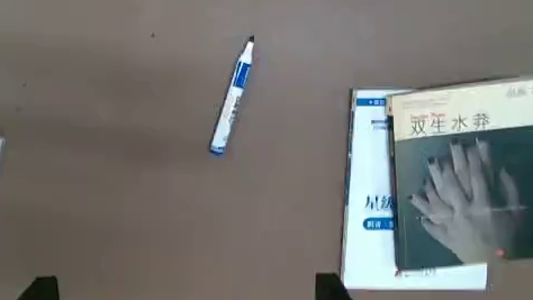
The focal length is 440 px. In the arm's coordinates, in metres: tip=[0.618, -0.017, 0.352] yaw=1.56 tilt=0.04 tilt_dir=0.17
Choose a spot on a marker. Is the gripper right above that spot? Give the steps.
Marker: at (232, 96)
Where the gripper would land: (206, 125)
Offset right in the image ≈ 0.030 m
Offset up in the image ≈ 0.034 m
Image right, in the arm's axes = (cos(yaw), sin(yaw)) = (cos(1.56), sin(1.56)) = (0.011, 1.000)
Image up, in the arm's axes = (-sin(yaw), cos(yaw)) = (-1.000, 0.011)
Move = offset right × image right + offset up × image up = 0.030 × (0.011, 1.000) + 0.034 × (-1.000, 0.011) = (-0.034, 0.030) m
Goal = tip + move = (0.618, -0.017) + (-0.034, 0.030) = (0.584, 0.013) m
Length of the move = √((-0.034)² + 0.030²) = 0.045 m
Lined up (within 0.02 m)? 0.045 ≥ 0.02, so no
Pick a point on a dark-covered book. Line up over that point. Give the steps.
Dark-covered book: at (466, 173)
Where the gripper would land: (206, 125)
Offset right in the image ≈ 0.290 m
Offset up in the image ≈ -0.053 m
Image right, in the arm's axes = (cos(yaw), sin(yaw)) = (cos(1.56), sin(1.56)) = (0.011, 1.000)
Image up, in the arm's axes = (-sin(yaw), cos(yaw)) = (-1.000, 0.011)
Move = offset right × image right + offset up × image up = 0.290 × (0.011, 1.000) + (-0.053) × (-1.000, 0.011) = (0.056, 0.289) m
Goal = tip + move = (0.618, -0.017) + (0.056, 0.289) = (0.674, 0.272) m
Length of the move = √(0.056² + 0.289²) = 0.294 m
Lined up before the move (within 0.02 m)? 0.294 ≥ 0.02, so no
